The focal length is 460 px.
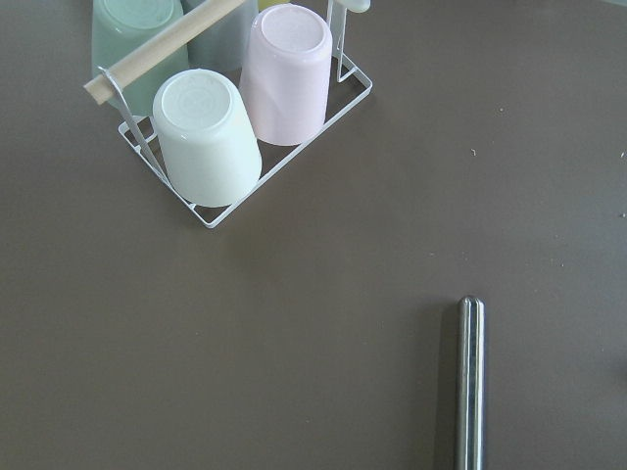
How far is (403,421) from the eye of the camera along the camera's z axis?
0.419 m

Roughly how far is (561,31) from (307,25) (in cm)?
38.5

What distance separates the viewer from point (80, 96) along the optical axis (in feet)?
1.487

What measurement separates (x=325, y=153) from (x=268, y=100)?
144 mm

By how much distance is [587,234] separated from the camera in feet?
1.584

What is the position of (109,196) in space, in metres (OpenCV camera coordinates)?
(-0.195, -0.039, 0.434)

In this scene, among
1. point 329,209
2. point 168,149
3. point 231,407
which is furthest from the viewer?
point 329,209

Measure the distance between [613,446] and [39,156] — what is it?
0.618m

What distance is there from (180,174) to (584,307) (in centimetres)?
41.3

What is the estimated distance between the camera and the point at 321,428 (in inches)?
16.11

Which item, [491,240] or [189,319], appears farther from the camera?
[491,240]

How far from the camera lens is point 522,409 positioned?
1.423 ft

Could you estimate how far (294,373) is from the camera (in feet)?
1.368

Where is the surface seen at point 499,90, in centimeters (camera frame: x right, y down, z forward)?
(20.8, -16.5, 51.0)

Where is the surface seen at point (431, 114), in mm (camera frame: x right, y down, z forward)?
(127, -134, 494)

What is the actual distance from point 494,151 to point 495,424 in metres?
0.278

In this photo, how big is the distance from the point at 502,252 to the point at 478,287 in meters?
0.046

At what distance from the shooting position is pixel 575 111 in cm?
51.6

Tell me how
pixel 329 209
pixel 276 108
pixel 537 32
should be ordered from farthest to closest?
pixel 537 32 > pixel 329 209 > pixel 276 108

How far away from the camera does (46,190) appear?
16.89 inches

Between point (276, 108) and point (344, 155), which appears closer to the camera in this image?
point (276, 108)

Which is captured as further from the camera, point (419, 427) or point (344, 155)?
point (344, 155)

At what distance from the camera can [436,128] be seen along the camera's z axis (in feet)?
1.609
